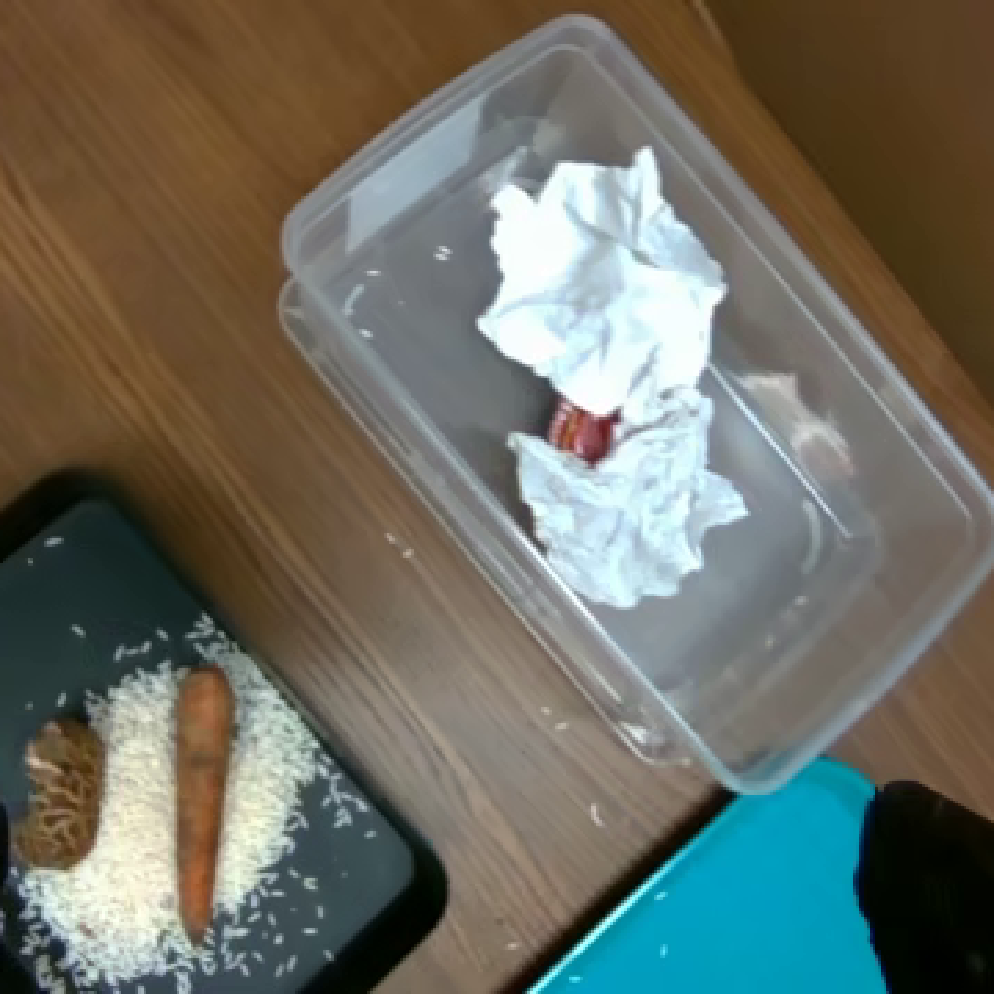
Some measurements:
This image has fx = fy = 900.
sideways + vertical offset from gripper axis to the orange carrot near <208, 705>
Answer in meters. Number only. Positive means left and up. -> [+0.103, -0.192]
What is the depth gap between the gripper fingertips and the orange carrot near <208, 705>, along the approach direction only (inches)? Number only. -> 10.1
